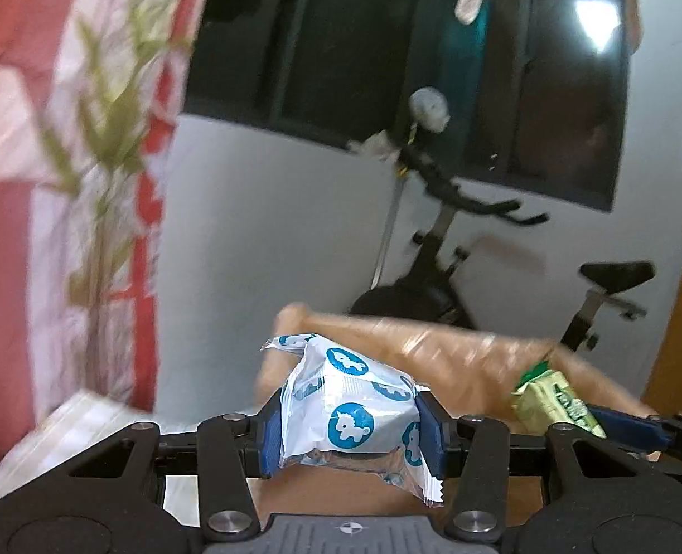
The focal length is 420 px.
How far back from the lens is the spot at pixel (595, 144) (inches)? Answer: 50.7 inches
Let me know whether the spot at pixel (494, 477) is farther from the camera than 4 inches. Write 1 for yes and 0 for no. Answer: 0
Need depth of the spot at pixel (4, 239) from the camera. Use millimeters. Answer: 356 millimeters
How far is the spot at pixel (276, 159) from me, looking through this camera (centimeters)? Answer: 130.2 centimeters
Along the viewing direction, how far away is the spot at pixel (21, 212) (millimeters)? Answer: 379 millimeters
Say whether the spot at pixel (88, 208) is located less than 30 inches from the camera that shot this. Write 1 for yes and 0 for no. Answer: 1
